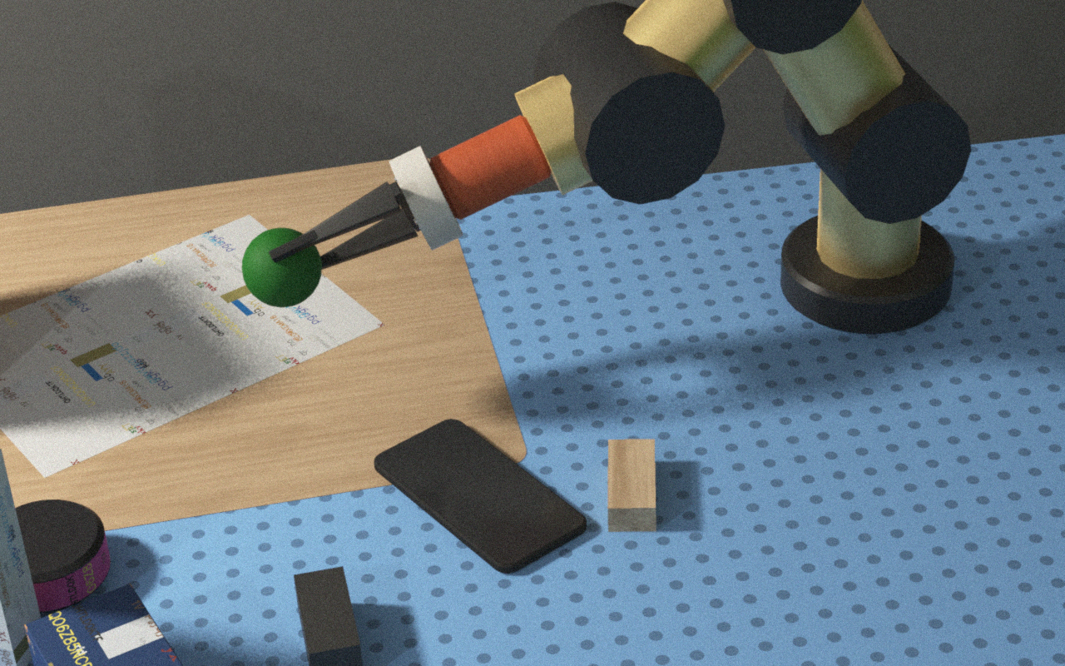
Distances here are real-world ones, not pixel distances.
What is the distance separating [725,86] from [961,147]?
657mm

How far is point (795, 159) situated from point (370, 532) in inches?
37.16

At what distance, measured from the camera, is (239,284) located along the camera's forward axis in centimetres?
177.5

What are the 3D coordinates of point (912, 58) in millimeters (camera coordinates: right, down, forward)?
(395, -285, 2264)

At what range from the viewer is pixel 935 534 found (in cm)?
149.4

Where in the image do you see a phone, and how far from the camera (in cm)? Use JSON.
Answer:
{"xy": [480, 495], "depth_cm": 153.4}

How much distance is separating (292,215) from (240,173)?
387mm

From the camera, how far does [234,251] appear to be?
181.4 cm

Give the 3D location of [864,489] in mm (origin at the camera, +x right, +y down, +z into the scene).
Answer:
(234, 111, 1536)

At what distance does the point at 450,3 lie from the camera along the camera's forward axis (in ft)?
7.06

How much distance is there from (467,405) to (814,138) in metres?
0.33

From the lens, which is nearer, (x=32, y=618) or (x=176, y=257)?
(x=32, y=618)

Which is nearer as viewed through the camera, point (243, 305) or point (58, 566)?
point (58, 566)

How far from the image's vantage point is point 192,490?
1.56m

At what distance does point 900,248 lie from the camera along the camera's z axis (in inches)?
65.93

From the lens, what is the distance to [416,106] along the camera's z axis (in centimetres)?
221.2

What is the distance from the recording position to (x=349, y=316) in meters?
1.73

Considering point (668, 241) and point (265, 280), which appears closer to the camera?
point (265, 280)
